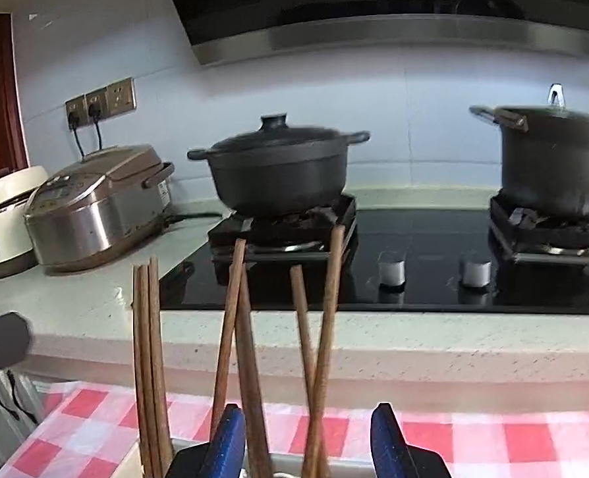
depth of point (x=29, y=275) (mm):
801
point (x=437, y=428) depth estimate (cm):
37.1
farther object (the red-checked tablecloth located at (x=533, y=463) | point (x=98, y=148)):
point (x=98, y=148)
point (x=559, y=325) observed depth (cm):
36.4
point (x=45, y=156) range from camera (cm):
112.8
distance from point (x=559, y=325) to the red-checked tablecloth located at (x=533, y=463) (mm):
150
